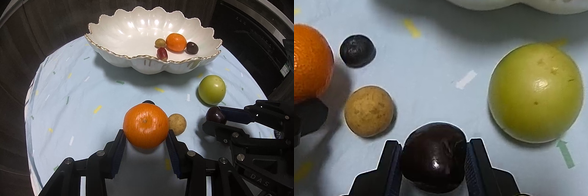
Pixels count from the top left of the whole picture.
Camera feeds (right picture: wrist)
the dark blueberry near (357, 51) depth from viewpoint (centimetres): 17
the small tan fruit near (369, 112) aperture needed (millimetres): 28
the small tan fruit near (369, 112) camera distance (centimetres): 14
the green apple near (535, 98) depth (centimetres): 12
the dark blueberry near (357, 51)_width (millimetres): 22
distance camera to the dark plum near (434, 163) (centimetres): 11
